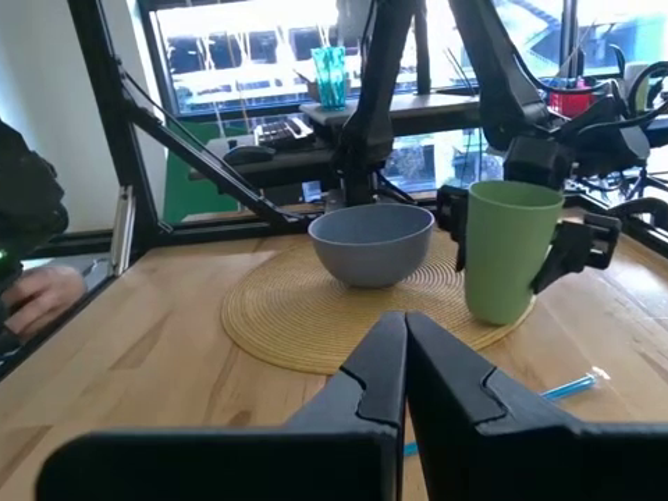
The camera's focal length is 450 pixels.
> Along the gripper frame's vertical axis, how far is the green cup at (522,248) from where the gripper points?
down by 0.080 meters
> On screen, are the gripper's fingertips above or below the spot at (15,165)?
below
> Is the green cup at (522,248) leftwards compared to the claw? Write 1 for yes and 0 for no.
0
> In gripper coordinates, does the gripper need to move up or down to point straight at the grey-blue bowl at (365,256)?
down
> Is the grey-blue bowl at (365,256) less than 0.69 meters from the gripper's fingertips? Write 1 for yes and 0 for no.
1
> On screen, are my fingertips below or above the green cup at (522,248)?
below
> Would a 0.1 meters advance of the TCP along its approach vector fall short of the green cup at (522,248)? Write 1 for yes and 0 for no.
1
